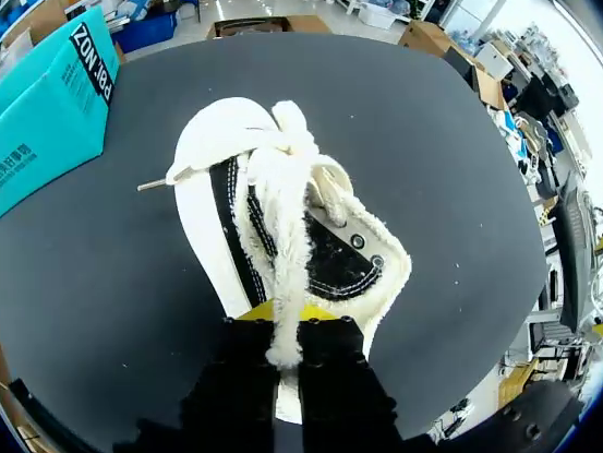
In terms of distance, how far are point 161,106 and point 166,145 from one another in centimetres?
7.2

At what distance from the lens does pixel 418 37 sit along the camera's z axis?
1043 millimetres

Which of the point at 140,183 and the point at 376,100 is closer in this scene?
the point at 140,183

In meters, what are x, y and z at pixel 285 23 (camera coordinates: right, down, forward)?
(-0.082, -1.264, 1.023)

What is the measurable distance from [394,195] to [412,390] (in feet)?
0.79

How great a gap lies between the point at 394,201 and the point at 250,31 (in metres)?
1.41

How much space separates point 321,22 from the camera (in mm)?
1034

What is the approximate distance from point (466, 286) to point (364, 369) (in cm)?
26.8

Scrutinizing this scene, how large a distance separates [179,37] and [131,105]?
6.424 feet

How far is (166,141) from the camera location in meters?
0.22

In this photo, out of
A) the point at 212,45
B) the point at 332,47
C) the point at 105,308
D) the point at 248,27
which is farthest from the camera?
the point at 248,27

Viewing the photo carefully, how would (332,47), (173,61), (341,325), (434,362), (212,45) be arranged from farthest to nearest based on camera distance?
(332,47)
(212,45)
(173,61)
(434,362)
(341,325)

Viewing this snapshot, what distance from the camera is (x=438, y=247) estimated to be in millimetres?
252

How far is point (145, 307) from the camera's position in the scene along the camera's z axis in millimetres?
175

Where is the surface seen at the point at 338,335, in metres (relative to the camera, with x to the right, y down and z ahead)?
(0.016, 0.046, 0.089)

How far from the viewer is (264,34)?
31.0 centimetres

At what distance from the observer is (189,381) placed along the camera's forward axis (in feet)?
0.54

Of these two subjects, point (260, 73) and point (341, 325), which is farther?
point (260, 73)

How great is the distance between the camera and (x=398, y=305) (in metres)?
0.22

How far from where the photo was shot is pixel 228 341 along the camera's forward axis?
84 millimetres

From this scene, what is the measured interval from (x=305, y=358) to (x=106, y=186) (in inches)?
10.73

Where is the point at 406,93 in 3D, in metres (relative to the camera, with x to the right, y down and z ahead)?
(0.190, -0.232, 0.329)

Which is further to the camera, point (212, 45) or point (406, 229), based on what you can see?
point (212, 45)
